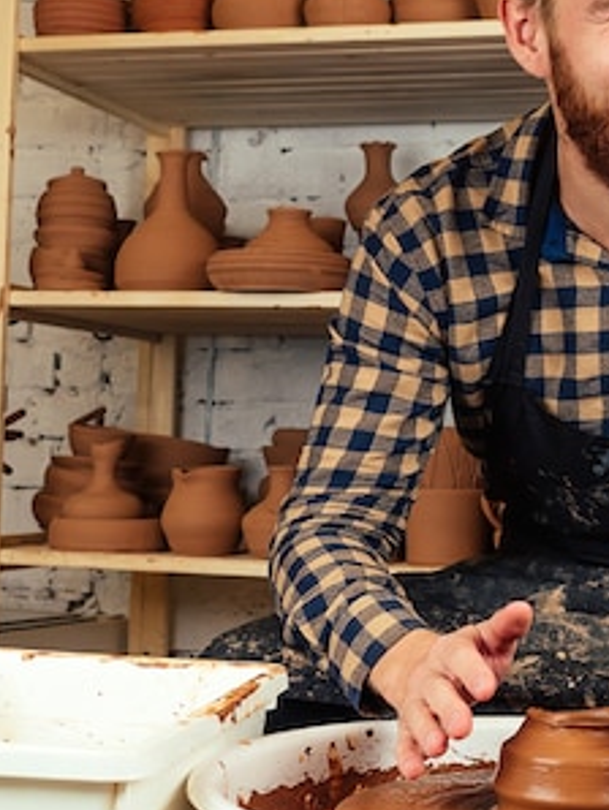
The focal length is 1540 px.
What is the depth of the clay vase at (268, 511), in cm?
325.8
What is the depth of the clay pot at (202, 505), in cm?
330.9
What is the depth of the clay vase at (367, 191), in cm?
345.5
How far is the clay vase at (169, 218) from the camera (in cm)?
337.1
